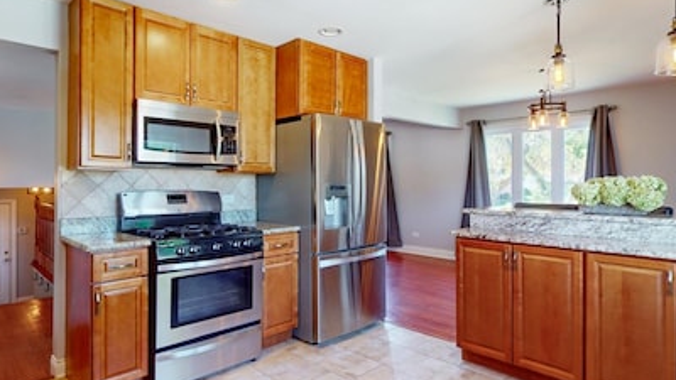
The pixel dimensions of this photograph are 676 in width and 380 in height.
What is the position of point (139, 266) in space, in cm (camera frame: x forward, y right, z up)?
(252, -117, -44)

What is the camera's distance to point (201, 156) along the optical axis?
314cm

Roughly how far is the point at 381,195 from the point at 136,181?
201 cm

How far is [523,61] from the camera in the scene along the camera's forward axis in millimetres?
4341

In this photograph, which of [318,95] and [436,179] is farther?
[436,179]

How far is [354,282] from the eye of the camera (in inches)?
143

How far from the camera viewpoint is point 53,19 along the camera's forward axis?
2702 mm

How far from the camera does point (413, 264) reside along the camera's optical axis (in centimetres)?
679

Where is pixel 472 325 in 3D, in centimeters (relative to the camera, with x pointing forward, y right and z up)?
(299, 91, -91)

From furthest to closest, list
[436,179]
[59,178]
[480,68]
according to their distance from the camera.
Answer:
[436,179]
[480,68]
[59,178]

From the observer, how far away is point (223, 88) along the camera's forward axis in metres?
3.29

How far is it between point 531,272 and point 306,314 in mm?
1680

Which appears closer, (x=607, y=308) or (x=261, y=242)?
(x=607, y=308)

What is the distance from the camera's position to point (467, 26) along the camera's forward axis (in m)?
3.30

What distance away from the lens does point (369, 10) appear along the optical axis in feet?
9.72

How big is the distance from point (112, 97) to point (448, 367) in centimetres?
287

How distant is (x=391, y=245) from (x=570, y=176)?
3134 mm

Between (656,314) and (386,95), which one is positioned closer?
(656,314)

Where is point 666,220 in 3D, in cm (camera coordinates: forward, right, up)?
(243, 180, -16)

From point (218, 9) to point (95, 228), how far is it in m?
1.72

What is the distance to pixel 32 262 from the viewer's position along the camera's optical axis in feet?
18.0

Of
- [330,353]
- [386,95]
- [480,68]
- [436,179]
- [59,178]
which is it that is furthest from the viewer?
[436,179]

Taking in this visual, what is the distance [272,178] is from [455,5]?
1953 millimetres
